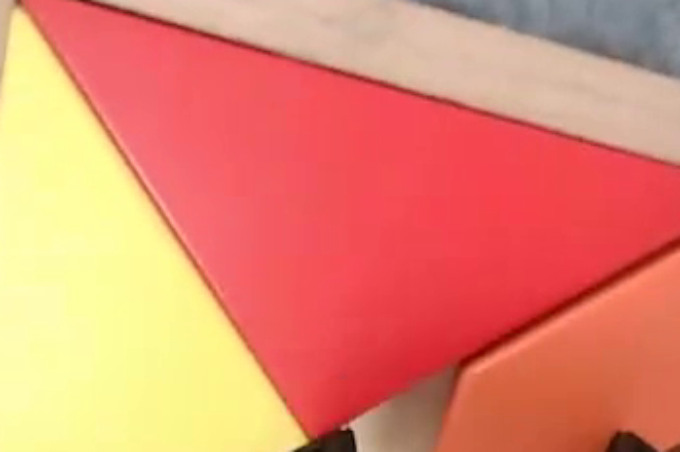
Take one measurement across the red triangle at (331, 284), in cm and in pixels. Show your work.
Physical size ≈ 4.5 cm
Opposite edges: (296, 413), (386, 87)
Size in pixels = √((386 − 296)² + (413 − 87)²) = 338 px
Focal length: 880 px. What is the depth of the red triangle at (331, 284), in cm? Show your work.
Distance from the camera = focal length × physical size ÷ size in pixels = 880 × 4.5 ÷ 338 = 11.7 cm
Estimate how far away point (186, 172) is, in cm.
11.3
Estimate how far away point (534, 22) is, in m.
0.119
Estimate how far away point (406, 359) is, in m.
0.119
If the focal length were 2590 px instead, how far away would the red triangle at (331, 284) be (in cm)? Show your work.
Distance from the camera = focal length × physical size ÷ size in pixels = 2590 × 4.5 ÷ 338 = 34.5 cm
